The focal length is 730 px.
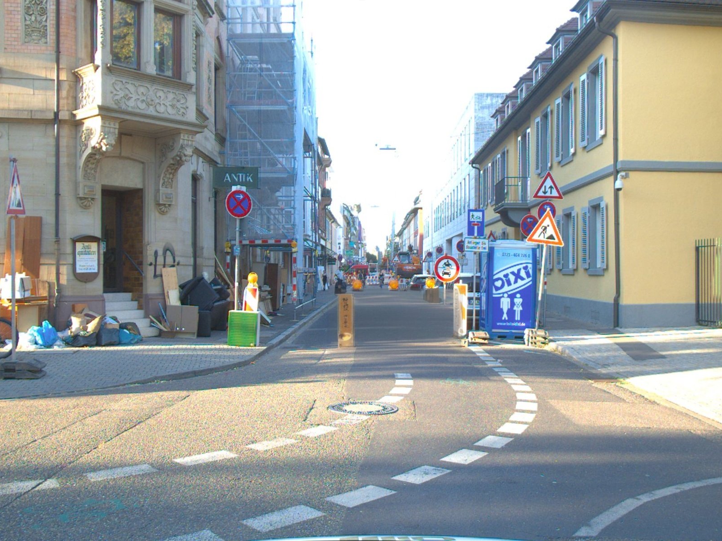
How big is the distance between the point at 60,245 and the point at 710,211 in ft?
52.5

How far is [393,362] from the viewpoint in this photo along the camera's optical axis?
12543 millimetres

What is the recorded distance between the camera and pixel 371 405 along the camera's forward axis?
834 cm

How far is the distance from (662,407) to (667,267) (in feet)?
36.5

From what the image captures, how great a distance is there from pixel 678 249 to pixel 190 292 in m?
12.5

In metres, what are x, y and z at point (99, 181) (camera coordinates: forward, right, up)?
(15.72, -5.67, 1.83)

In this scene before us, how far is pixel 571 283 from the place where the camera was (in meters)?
24.0

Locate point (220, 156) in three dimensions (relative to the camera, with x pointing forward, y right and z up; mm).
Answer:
(22919, -4424, 3430)

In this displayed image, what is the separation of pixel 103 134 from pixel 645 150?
13.3 meters

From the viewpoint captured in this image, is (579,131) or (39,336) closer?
(39,336)

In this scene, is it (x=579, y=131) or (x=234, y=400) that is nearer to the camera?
(x=234, y=400)

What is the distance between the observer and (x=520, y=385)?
10179mm

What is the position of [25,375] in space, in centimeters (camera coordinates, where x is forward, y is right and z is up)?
(1022, -470, -140)

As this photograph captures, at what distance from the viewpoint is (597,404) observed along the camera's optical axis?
8.89 meters

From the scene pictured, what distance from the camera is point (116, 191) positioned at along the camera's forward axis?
17.2 meters

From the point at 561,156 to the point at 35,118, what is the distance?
1672 centimetres

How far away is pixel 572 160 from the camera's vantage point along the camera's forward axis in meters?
23.5

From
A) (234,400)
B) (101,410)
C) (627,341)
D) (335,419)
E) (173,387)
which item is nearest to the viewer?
(335,419)

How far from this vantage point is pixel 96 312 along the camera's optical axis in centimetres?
1572

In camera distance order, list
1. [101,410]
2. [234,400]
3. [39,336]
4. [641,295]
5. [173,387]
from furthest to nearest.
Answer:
[641,295] → [39,336] → [173,387] → [234,400] → [101,410]

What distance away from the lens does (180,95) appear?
16.3 m

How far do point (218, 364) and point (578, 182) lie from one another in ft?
47.7

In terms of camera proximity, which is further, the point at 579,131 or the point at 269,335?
the point at 579,131
